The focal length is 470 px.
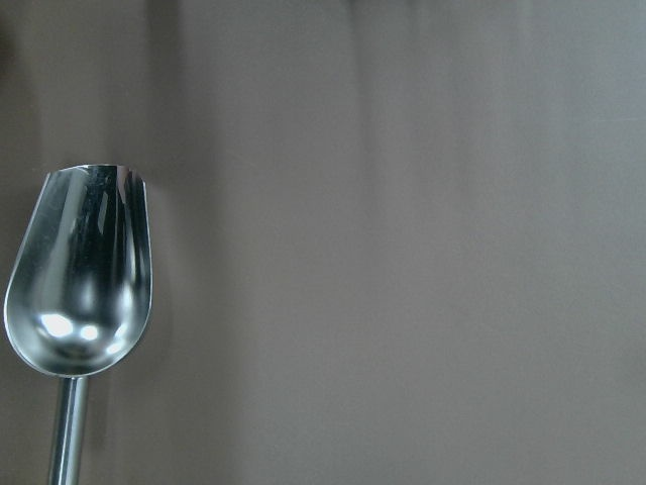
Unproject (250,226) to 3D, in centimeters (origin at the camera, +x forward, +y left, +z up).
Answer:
(34.7, 5.5, 1.1)

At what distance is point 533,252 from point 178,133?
27.8 cm

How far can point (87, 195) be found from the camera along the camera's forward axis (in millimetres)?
324

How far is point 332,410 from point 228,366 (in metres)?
0.085

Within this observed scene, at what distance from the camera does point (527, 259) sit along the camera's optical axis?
0.348 metres

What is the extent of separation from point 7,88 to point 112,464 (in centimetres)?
29.2

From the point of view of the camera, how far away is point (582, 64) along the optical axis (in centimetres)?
34.3

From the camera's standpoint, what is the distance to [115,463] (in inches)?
13.91

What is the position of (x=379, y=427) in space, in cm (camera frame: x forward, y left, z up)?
(35.2, -4.1, -14.1)

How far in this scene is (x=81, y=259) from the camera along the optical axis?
1.024 feet

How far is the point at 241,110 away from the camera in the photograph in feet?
1.130

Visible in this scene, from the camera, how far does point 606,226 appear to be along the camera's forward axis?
1.138 feet

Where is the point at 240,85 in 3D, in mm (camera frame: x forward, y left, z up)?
(344, 62, 115)

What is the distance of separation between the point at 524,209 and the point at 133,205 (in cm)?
28.4

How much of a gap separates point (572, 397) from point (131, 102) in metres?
0.396

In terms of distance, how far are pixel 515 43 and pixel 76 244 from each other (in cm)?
34.2

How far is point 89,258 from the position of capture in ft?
1.027

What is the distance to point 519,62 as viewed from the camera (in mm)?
343
